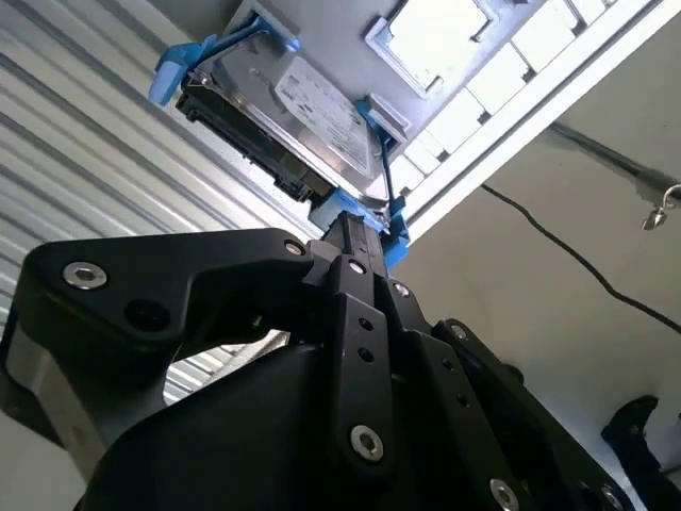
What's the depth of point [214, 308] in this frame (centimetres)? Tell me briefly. The camera is separated from point [214, 308] by 9 cm.
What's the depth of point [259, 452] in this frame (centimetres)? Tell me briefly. The camera is separated from point [259, 452] by 6 cm.
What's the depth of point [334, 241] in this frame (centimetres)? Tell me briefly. The camera is separated from point [334, 241] by 14 cm.
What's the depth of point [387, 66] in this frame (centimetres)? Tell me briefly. The camera is separated from point [387, 66] by 28 cm.
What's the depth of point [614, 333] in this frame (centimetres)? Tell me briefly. The camera is separated from point [614, 333] by 150 cm.
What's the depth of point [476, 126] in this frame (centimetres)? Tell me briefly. The camera is separated from point [476, 126] by 31 cm.
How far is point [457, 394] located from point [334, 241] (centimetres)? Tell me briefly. A straight line from point [457, 394] to point [334, 241] would be 7 cm long.
